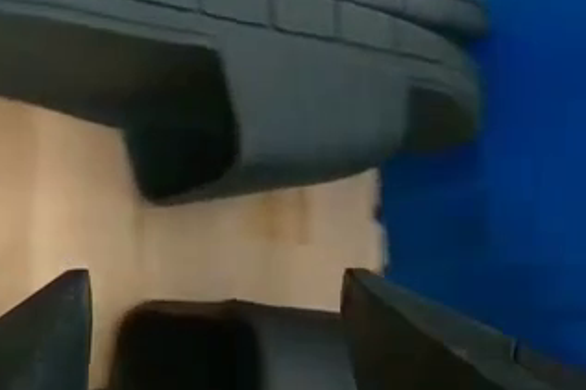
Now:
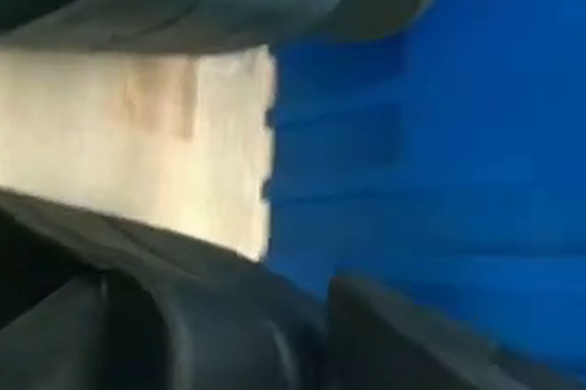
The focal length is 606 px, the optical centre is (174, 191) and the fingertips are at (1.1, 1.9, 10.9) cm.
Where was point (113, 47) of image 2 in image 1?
[242, 195]
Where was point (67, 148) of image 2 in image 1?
[214, 264]
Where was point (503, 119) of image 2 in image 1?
[567, 201]
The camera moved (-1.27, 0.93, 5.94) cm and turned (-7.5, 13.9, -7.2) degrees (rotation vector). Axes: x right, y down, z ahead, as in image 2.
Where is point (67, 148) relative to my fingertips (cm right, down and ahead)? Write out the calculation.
Match in image 1: (214, 264)
Lens distortion: small
Without the rotation = (214, 264) rotated by (7.5, -13.9, 7.2) degrees = (62, 180)
Disparity in y = 180 - 148 = 32 px
Pixels from centre = 180 - 191 = -11 px
Depth = (focal length · move down - pixels from centre · move ahead) / disparity = (606 · 0.93 - (-11) · 5.94) / 32 = (563.58 - (-65.34)) / 32 = 628.92 / 32 = 19.7 cm
Right of the camera = (x - centre x) · depth / focal length = (67 - 174) · 19.7 / 606 = -3.5 cm
Down from the camera = (y - centre y) · depth / focal length = (148 - 191) · 19.7 / 606 = -1.4 cm
From the fingertips = (right, down, depth) - fingertips = (-3.5, -1.4, 19.7) - (1.1, 1.9, 10.9) = (-4.6, -3.3, 8.8) cm
Between the fingers? no
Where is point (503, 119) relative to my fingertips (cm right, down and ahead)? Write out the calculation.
Match in image 1: (567, 201)
Lens distortion: small
Without the rotation = (567, 201) rotated by (7.5, -13.9, 7.2) degrees = (385, 160)
Disparity in x = 385 - 503 = -118 px
Pixels from centre = 385 - 174 = 211 px
Depth = (focal length · move right - pixels from centre · move ahead) / disparity = (606 · (-1.27) - 211 · 5.94) / (-118) = (-769.62 - 1253.34) / (-118) = -2022.96 / (-118) = 17.1 cm
Right of the camera = (x - centre x) · depth / focal length = (503 - 174) · 17.1 / 606 = 9.3 cm
Down from the camera = (y - centre y) · depth / focal length = (119 - 191) · 17.1 / 606 = -2.0 cm
From the fingertips = (right, down, depth) - fingertips = (9.3, -2.0, 17.1) - (1.1, 1.9, 10.9) = (8.2, -3.9, 6.2) cm
Between the fingers? no
